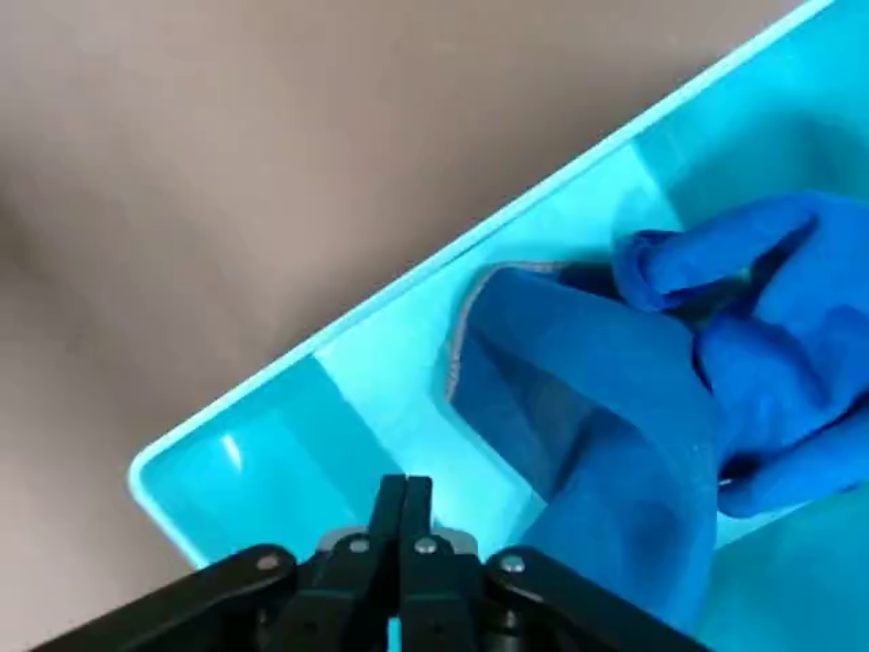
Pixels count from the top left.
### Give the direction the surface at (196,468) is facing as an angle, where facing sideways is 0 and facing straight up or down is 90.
~8°.

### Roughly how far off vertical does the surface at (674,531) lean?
~49°.

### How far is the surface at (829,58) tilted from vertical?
~43°.

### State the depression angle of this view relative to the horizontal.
~77°.

